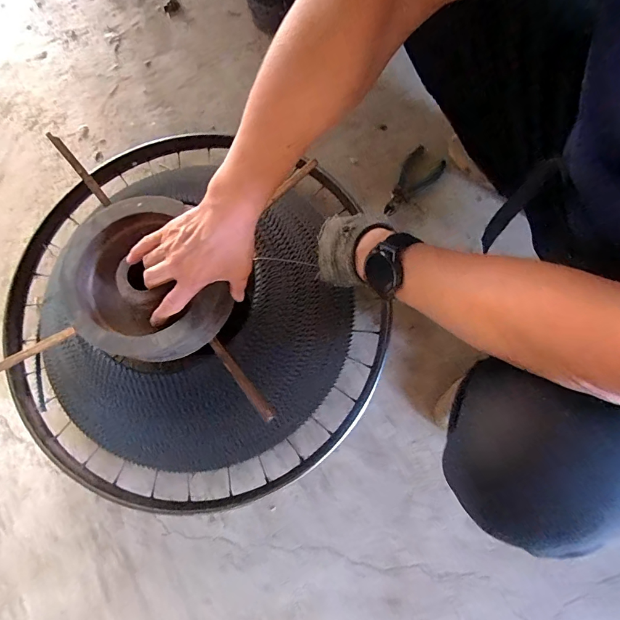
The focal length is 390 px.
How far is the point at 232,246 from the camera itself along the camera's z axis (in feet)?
1.353

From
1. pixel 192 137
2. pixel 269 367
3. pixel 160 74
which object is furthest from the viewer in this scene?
pixel 160 74

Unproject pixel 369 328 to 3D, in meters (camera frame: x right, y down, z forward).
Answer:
(0.107, 0.033, 0.695)

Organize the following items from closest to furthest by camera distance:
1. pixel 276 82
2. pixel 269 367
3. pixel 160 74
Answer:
1. pixel 276 82
2. pixel 269 367
3. pixel 160 74

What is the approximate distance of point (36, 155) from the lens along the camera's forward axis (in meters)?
0.795

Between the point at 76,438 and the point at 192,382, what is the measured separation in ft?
0.903

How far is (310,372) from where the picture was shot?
56.4 centimetres

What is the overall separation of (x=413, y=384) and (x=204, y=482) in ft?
1.260

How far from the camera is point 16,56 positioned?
0.868 meters

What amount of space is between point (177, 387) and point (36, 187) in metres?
0.585

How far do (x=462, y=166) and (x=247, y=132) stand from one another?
1.731 feet

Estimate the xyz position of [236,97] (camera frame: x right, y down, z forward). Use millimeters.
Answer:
(-152, -443, 806)

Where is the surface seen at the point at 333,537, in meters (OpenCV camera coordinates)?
(0.038, 0.363, 0.617)

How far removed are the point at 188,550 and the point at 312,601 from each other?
211mm

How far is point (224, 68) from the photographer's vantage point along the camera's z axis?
83.7cm

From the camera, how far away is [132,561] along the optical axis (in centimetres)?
62.7

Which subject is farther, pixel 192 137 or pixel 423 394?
pixel 192 137

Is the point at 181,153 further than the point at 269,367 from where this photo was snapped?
Yes

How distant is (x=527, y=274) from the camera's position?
0.296 m

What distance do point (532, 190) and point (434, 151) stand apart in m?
0.368

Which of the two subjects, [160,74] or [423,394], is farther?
[160,74]

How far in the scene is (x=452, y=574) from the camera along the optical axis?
0.591m

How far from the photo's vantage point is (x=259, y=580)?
60.9 cm
